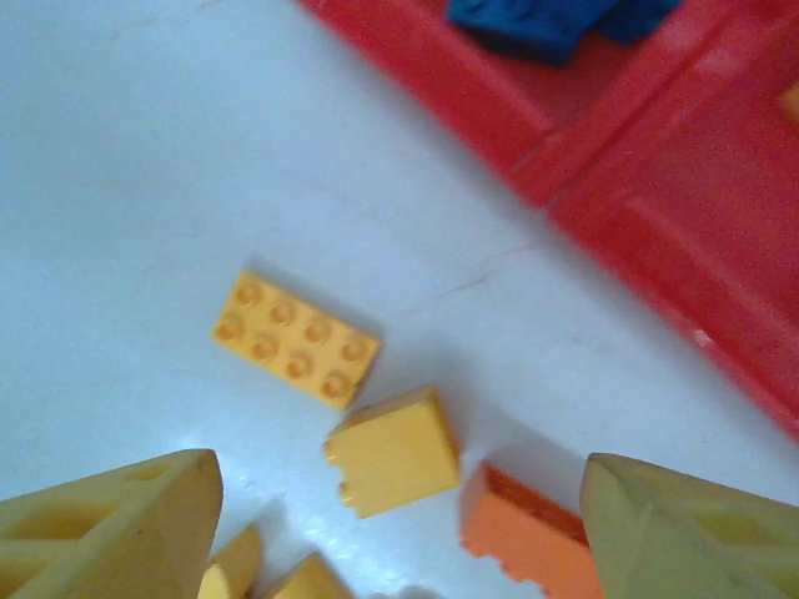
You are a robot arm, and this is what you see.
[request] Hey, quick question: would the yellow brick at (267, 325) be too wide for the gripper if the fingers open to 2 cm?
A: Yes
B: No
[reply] A
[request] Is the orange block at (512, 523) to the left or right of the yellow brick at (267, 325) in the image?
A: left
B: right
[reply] B
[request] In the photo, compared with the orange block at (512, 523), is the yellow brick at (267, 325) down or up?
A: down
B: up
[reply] B
